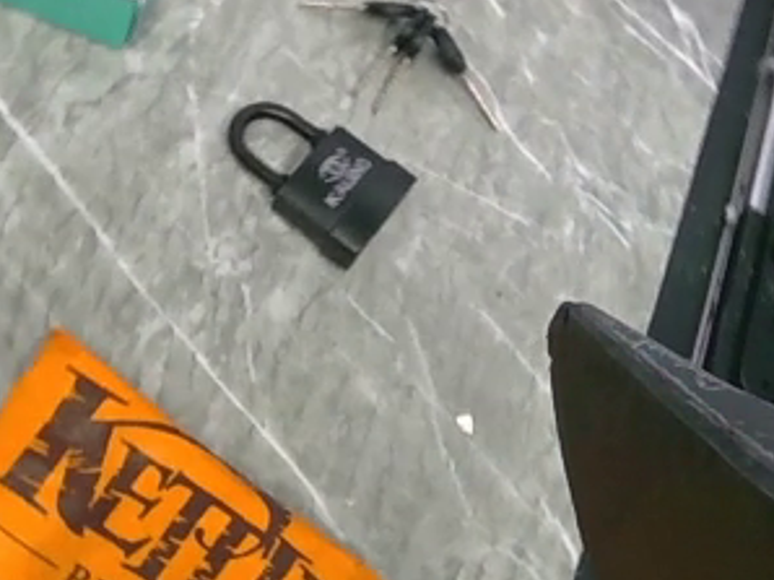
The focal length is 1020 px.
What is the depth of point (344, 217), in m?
0.467
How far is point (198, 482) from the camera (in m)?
0.387
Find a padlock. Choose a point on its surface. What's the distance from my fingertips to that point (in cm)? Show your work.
Where the fingertips would meet: pixel (260, 322), depth: about 14.9 cm
Padlock: pixel (346, 188), depth: about 47.2 cm
Ahead = object depth - fingertip depth = 47.2 - 14.9 = 32.3 cm
Right of the fingertips: about 2.7 cm
Down from the fingertips: about -2.4 cm
Distance = sqrt(ahead^2 + right^2 + down^2) = sqrt(32.3^2 + 2.7^2 + (-2.4)^2) = 32.5 cm
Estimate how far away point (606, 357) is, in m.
0.122
